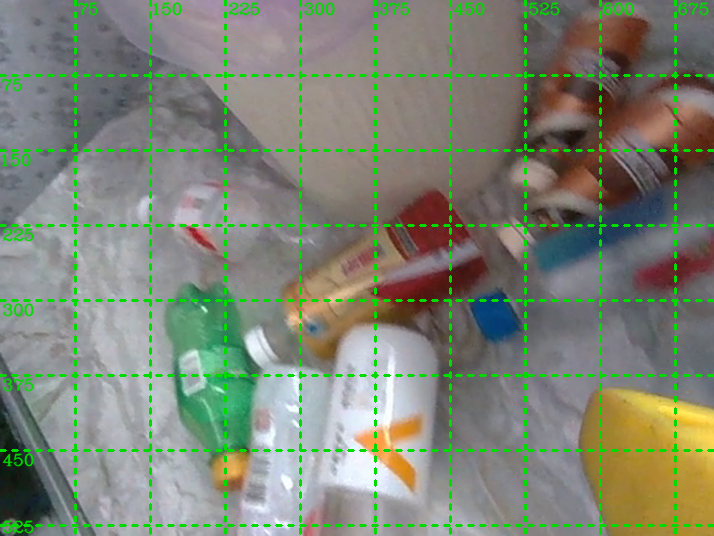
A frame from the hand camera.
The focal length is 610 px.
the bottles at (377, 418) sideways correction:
6 cm to the right
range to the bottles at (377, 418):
36 cm
